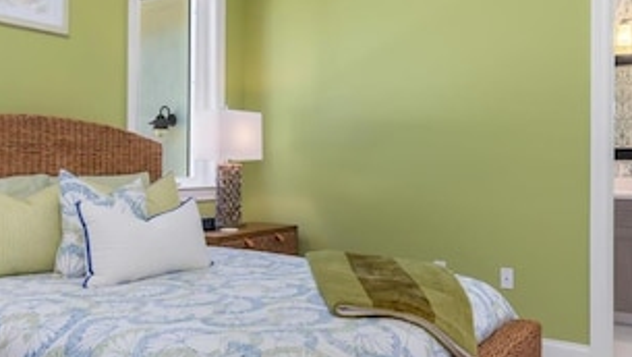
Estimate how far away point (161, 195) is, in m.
2.95
